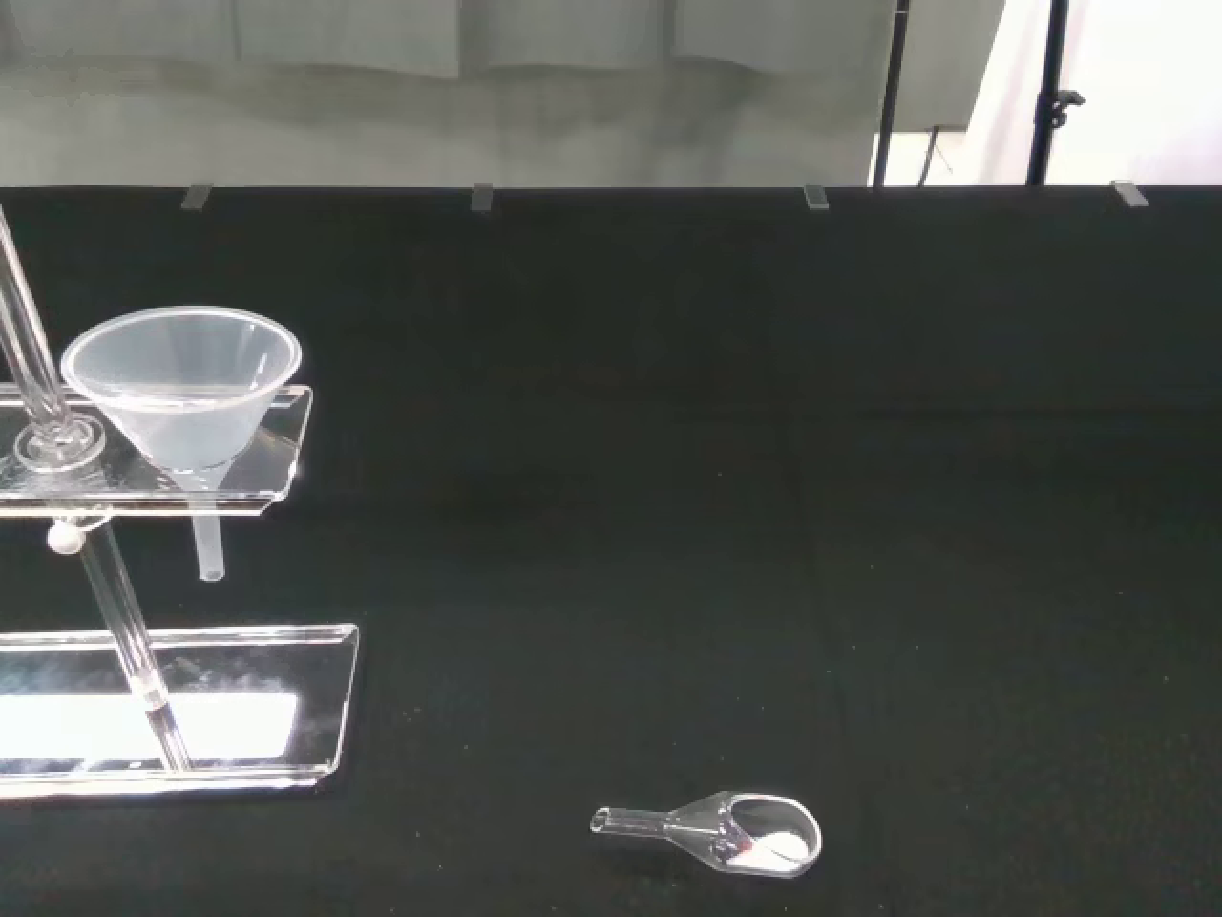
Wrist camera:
- After a pan to centre the funnel that goes twice as far as needed, on which side of centre does the funnel end up, left or right?
- Right.
- After a horizontal flip (left swapped with right), which half of the image would the part of the cloth located at 802,535 be in, left or right?
- Left.
